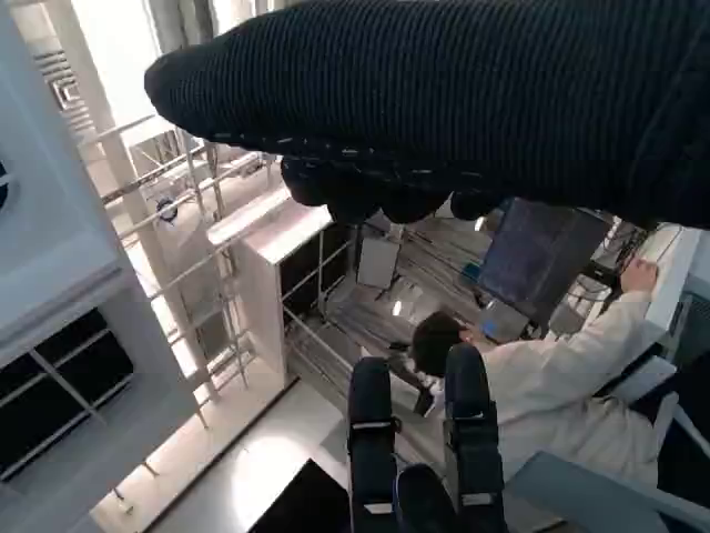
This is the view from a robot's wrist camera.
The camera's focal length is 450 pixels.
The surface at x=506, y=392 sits 94 cm from the camera.
